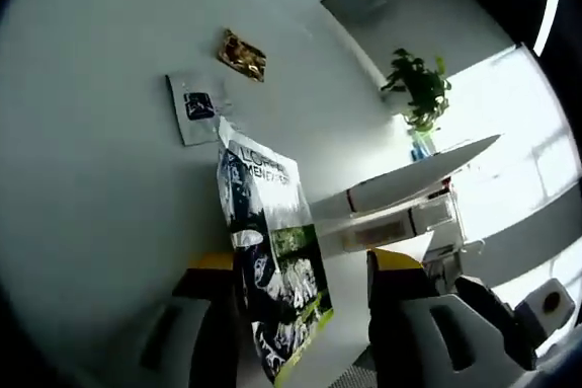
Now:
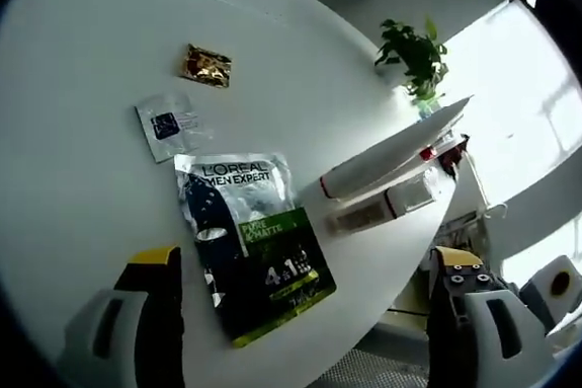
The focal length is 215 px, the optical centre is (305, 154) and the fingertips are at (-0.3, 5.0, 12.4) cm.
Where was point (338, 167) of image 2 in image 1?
[367, 182]
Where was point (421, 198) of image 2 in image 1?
[442, 218]
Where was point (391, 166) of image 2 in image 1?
[419, 187]
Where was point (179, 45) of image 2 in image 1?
[216, 27]
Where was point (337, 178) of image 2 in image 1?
[366, 193]
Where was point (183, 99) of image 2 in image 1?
[218, 83]
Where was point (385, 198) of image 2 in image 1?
[409, 216]
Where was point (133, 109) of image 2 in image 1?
[164, 79]
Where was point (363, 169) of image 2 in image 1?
[392, 187]
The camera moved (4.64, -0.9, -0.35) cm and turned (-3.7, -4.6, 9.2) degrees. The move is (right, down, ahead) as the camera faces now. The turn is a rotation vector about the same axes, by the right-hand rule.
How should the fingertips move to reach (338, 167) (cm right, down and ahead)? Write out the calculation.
Same point in image 1: (367, 182)
Lens distortion: small
Without the rotation = (367, 182) rotated by (3.7, 4.6, -9.2) degrees = (388, 157)
Shift in x = 388 - 338 = 50 px
Pixels from centre = 388 - 305 = 83 px
Depth = (focal length * move right - pixels from centre * move ahead) / shift = (215 * 4.64 - 83 * (-0.35)) / 50 = (997.6 - (-29.05)) / 50 = 1026.65 / 50 = 20.5 cm
Right of the camera = (x - centre x) * depth / focal length = (338 - 305) * 20.5 / 215 = 3.1 cm
Down from the camera = (y - centre y) * depth / focal length = (167 - 154) * 20.5 / 215 = 1.2 cm
Offset = (right, down, depth) - fingertips = (3.1, 1.2, 20.5) - (-0.3, 5.0, 12.4) = (3.4, -3.8, 8.1) cm
Between the fingers? no
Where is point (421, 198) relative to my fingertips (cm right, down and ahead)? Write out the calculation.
Same point in image 1: (442, 218)
Lens distortion: too large to triangulate
Depth ~ 16.5 cm
Right of the camera ~ 10.1 cm
Down from the camera ~ 3.8 cm
Offset = (right, down, depth) - fingertips = (10.1, 3.8, 16.5) - (-0.3, 5.0, 12.4) = (10.4, -1.2, 4.1) cm
Between the fingers? no
